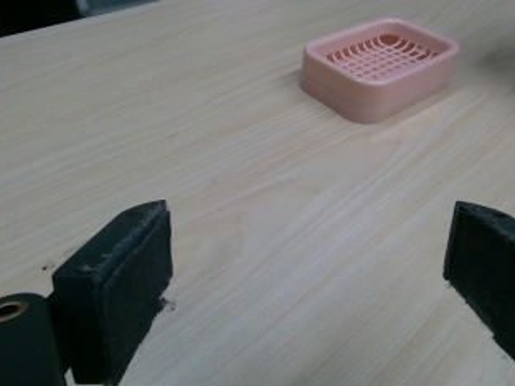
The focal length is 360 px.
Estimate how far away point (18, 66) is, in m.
0.322
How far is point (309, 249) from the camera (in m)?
0.198
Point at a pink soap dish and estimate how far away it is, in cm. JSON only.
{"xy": [378, 66], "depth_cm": 30.1}
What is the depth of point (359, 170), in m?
0.241
